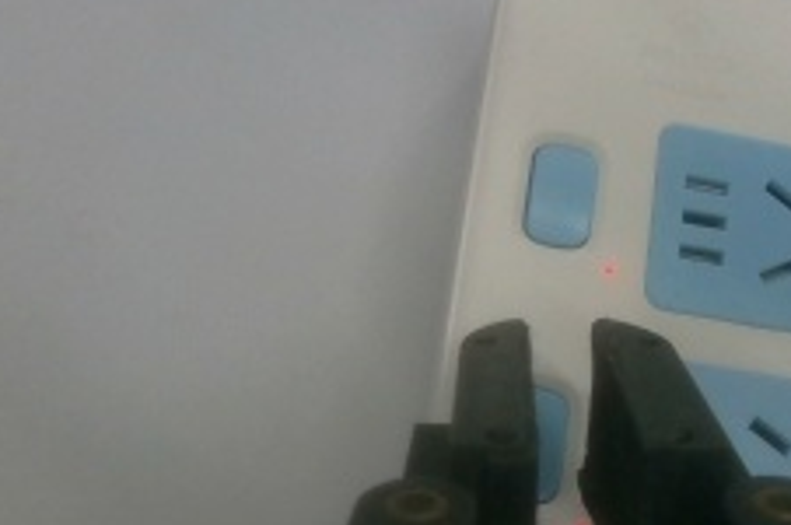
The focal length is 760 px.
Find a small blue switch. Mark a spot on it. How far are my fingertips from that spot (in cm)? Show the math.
Where the fingertips would meet: pixel (552, 376), depth: about 11.2 cm
Small blue switch: pixel (561, 166), depth: about 13.2 cm
Ahead = object depth - fingertip depth = 13.2 - 11.2 = 2.0 cm
Right of the fingertips: about 0.3 cm
Down from the fingertips: about -3.5 cm
Distance = sqrt(ahead^2 + right^2 + down^2) = sqrt(2.0^2 + 0.3^2 + (-3.5)^2) = 4.0 cm
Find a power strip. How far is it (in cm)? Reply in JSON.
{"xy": [666, 190], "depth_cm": 13.3}
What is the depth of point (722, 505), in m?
0.071
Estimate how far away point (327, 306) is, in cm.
15.2
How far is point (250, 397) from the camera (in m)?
0.147
